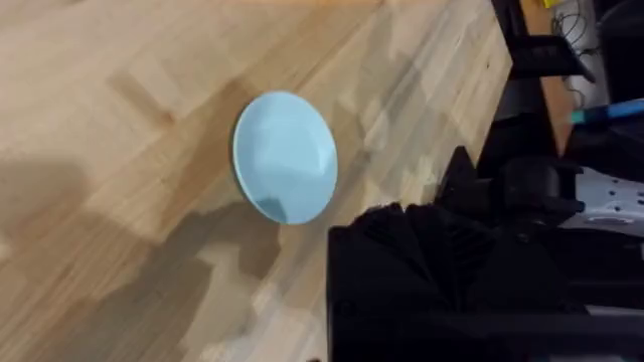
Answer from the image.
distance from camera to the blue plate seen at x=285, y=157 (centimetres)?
31.4 centimetres
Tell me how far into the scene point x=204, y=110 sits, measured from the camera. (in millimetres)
270 millimetres
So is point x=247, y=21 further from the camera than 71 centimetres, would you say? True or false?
false
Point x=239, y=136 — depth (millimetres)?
281 millimetres
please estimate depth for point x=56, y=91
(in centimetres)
20.6 centimetres
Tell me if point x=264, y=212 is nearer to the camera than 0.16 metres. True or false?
false
